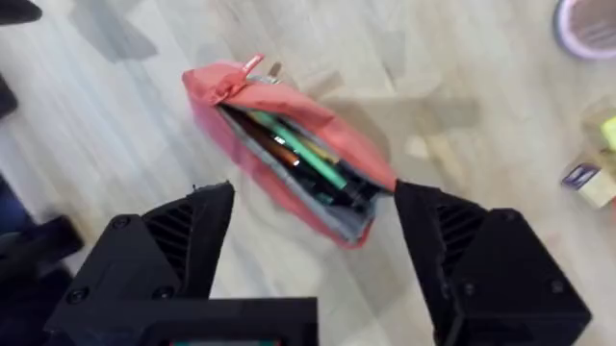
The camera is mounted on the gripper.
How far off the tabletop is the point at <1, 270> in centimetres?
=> Its height is 8.1 centimetres.
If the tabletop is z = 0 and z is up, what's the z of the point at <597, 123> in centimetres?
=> It's 2.2 centimetres up.
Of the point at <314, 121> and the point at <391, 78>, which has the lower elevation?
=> It's the point at <391, 78>.
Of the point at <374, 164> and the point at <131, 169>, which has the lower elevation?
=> The point at <131, 169> is lower.
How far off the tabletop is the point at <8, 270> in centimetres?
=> It's 7.4 centimetres up.
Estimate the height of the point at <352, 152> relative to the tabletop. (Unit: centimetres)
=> Its height is 7.8 centimetres.
